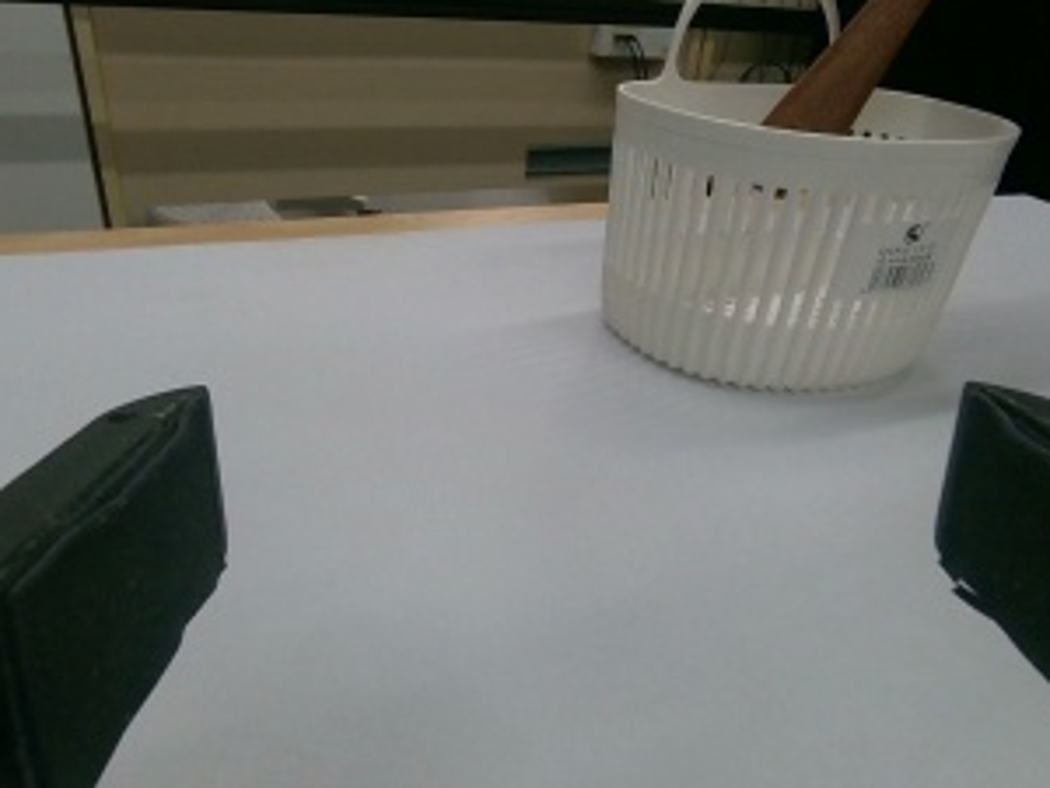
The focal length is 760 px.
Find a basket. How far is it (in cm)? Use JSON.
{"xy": [789, 236], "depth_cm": 26.7}
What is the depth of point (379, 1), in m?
1.041
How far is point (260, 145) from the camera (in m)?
1.373
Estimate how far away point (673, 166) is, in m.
0.277
